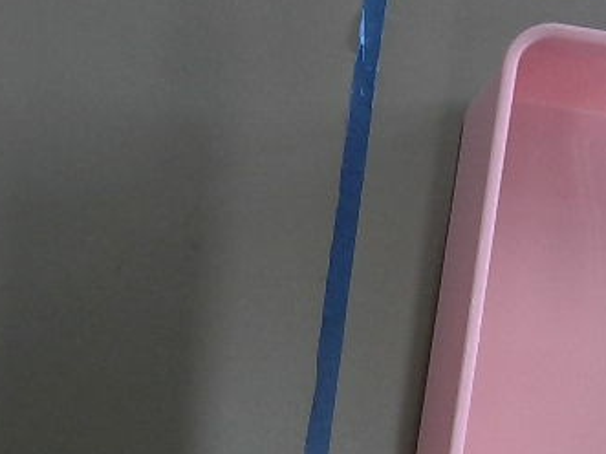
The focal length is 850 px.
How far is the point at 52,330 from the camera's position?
362 millimetres

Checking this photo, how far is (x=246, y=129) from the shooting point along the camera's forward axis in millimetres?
358

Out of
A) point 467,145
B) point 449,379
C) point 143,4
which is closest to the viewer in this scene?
point 449,379

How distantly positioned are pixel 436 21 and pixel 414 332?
0.133 m

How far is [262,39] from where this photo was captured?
35.6 cm

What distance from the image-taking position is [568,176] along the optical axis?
35.6cm

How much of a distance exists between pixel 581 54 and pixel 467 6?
94 millimetres

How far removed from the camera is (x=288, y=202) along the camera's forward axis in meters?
0.360

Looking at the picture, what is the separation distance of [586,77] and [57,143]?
215mm

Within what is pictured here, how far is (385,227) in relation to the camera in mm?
360

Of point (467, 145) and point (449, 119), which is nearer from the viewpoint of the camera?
point (467, 145)

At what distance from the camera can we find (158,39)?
35.6cm

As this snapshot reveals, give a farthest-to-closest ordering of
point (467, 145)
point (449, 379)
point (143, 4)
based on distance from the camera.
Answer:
point (143, 4), point (467, 145), point (449, 379)

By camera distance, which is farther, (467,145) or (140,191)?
(140,191)

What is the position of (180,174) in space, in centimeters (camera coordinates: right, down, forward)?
(-5.2, -2.2, 35.9)

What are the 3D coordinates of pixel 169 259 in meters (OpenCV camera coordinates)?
(-0.057, 0.013, 0.361)

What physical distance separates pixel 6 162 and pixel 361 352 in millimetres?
171

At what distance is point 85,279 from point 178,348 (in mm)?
49

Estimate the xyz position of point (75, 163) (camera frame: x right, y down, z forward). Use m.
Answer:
(-0.096, -0.027, 0.358)

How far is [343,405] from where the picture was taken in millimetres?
364

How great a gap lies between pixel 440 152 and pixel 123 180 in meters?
0.135

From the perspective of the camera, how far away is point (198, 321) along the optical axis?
0.362 metres

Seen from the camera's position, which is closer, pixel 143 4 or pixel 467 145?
pixel 467 145
